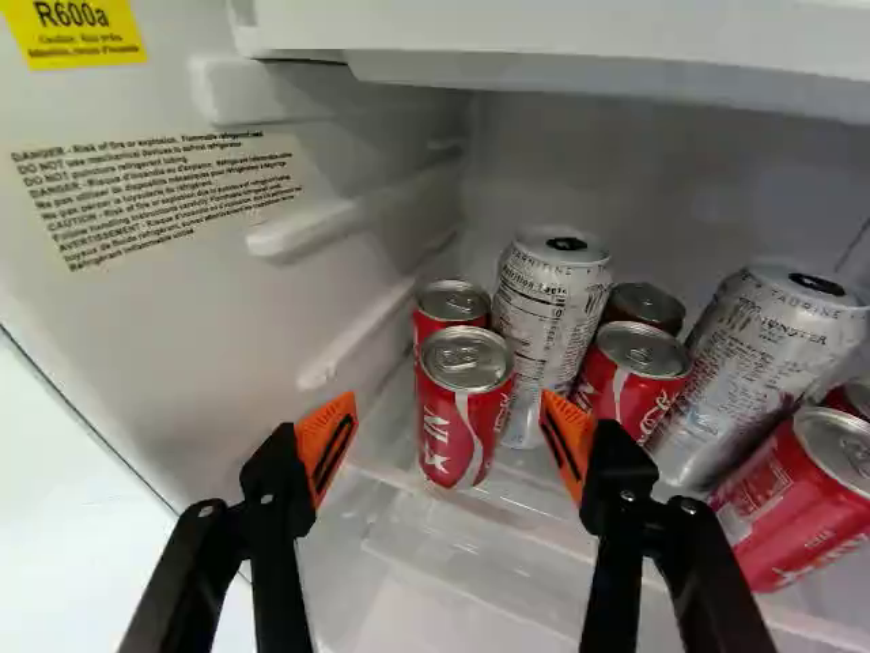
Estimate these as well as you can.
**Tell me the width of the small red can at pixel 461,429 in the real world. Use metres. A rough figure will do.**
Approx. 0.05 metres.

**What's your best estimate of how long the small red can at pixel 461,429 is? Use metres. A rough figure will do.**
Approx. 0.11 metres.

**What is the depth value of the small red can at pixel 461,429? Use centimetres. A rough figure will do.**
Approx. 18 centimetres.

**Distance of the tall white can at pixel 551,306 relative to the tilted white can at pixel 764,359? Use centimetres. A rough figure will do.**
Approx. 11 centimetres.

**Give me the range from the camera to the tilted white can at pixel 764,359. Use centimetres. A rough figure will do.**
Approx. 16 centimetres.

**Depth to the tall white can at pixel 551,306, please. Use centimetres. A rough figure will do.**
Approx. 18 centimetres.

